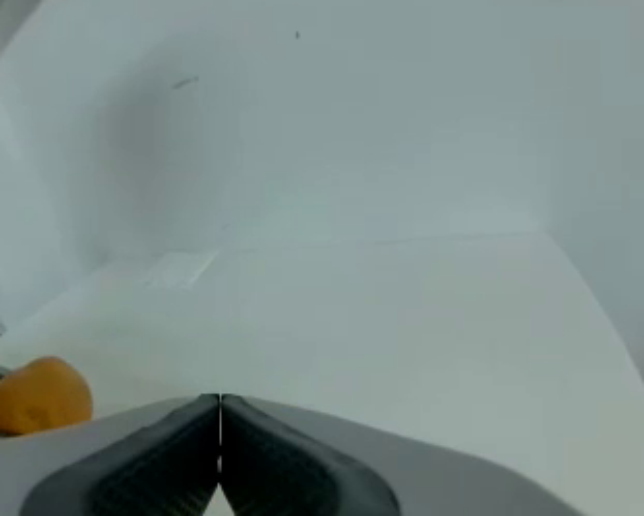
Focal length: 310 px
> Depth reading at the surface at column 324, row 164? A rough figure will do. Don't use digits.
Forty centimetres.
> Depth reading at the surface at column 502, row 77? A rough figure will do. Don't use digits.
Thirty-one centimetres.
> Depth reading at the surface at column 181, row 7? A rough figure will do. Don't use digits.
Thirty-two centimetres.
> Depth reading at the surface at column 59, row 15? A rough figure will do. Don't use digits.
Thirty-three centimetres.
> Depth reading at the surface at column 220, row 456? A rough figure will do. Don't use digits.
Ten centimetres.
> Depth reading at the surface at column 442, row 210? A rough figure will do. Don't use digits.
Forty centimetres.
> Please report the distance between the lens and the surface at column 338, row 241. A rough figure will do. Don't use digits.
Forty-five centimetres.
